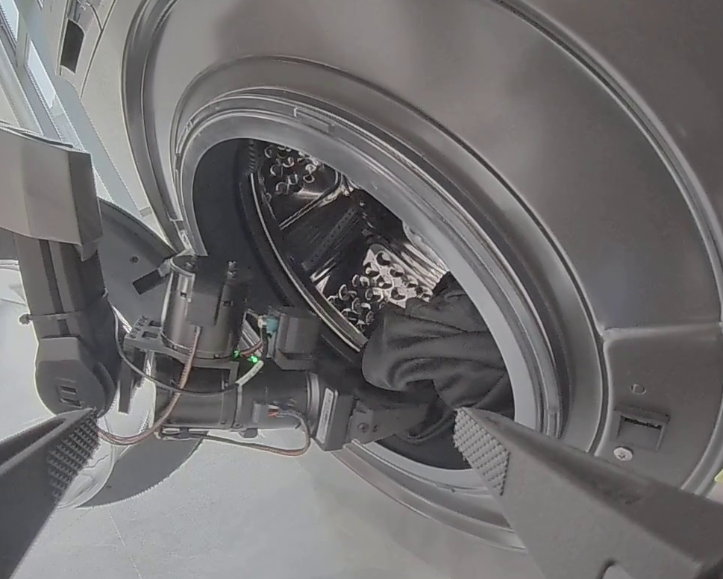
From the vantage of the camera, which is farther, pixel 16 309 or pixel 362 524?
pixel 362 524

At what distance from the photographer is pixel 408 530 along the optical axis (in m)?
0.490

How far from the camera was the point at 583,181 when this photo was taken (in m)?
0.098

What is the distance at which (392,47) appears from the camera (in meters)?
0.104

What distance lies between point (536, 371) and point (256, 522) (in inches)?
26.39

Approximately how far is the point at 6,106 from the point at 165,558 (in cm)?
390.9

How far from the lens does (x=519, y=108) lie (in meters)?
0.095

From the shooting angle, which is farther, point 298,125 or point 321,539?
point 321,539

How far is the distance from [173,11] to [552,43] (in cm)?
17.3

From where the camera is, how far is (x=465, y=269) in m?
0.147

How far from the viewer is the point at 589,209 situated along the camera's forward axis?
0.338 ft

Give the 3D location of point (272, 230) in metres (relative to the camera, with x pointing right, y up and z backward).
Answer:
(-0.094, 0.062, -0.407)

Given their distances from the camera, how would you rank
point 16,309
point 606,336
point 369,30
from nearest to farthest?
1. point 369,30
2. point 606,336
3. point 16,309

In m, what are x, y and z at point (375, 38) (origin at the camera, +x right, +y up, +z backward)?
(0.007, 0.076, -0.105)

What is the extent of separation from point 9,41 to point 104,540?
3934 mm

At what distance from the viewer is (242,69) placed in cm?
15.3

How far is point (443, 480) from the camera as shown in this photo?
0.300 metres

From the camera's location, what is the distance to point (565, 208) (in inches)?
4.25

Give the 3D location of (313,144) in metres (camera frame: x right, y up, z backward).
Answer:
(-0.018, 0.059, -0.150)

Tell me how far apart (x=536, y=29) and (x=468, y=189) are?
5.9 cm

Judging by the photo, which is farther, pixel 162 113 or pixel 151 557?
pixel 151 557

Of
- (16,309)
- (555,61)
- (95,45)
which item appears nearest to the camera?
(555,61)

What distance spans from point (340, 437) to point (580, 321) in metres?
0.208
